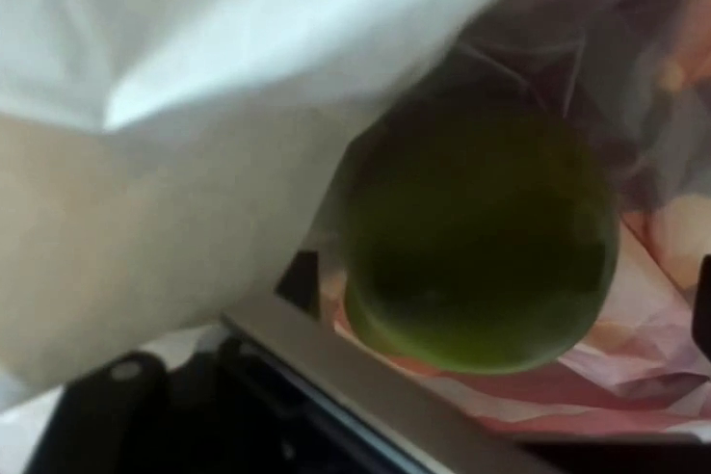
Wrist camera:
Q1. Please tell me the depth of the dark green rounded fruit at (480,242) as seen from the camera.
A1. 14.4 cm

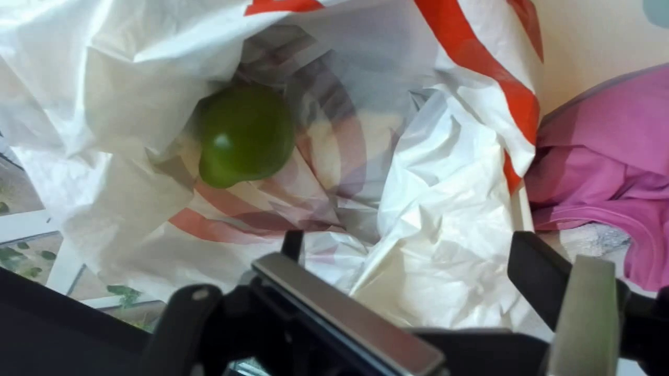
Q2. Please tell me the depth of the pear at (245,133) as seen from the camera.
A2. 24.9 cm

